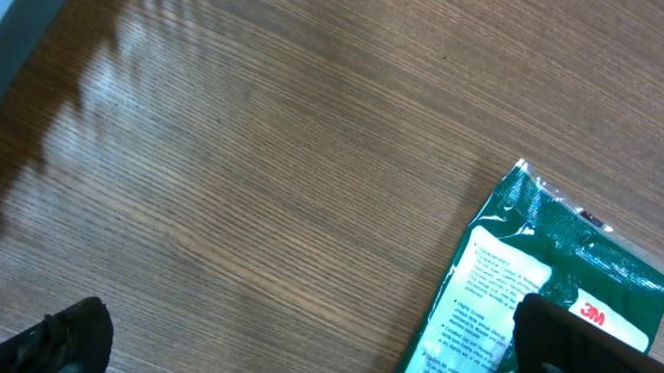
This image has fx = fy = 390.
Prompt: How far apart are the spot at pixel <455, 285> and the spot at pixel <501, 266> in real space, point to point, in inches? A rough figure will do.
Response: 1 inch

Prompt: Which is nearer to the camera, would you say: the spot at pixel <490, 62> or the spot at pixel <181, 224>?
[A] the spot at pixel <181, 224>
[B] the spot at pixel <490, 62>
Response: A

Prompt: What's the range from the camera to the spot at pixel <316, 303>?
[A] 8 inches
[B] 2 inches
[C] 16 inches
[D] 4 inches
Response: A

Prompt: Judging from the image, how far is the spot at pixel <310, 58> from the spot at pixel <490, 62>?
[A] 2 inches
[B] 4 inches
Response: B

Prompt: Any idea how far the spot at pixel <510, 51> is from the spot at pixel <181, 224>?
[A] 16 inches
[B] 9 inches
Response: B

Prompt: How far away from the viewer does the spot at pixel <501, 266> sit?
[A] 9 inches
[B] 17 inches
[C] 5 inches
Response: A

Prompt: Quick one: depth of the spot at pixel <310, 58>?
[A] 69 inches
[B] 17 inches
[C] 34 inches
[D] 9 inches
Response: D

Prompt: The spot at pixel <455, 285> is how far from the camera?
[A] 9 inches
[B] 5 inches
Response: A

